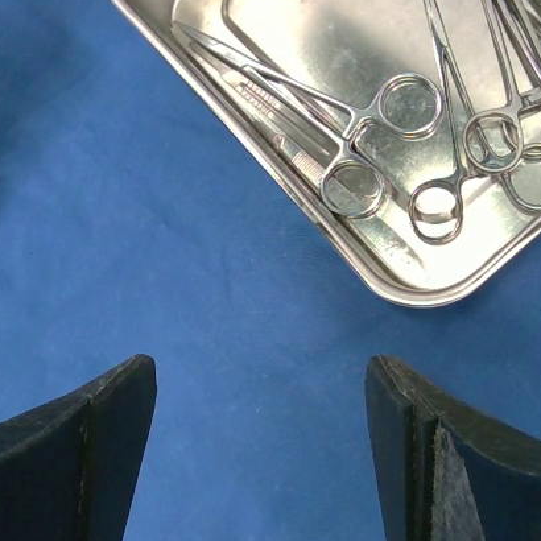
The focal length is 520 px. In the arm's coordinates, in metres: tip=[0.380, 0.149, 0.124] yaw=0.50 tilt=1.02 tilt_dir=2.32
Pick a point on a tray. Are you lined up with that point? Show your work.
Tray: pixel (341, 37)
Where the gripper would land if lowered straight down: (343, 361)
Gap right in the image ≈ 0.003 m
Gap up in the image ≈ 0.157 m
Image right, in the arm's axes = (cos(yaw), sin(yaw)) = (cos(0.50), sin(0.50)) = (0.878, 0.479)
Image up, in the arm's axes = (-sin(yaw), cos(yaw)) = (-0.479, 0.878)
Move = gap right × image right + gap up × image up = 0.003 × (0.878, 0.479) + 0.157 × (-0.479, 0.878) = (-0.073, 0.139) m
Target = tip + move = (0.380, 0.149) + (-0.073, 0.139) = (0.307, 0.288) m
Length of the move = √((-0.073)² + 0.139²) = 0.157 m
Lined up (within 0.02 m)? 0.157 ≥ 0.02, so no
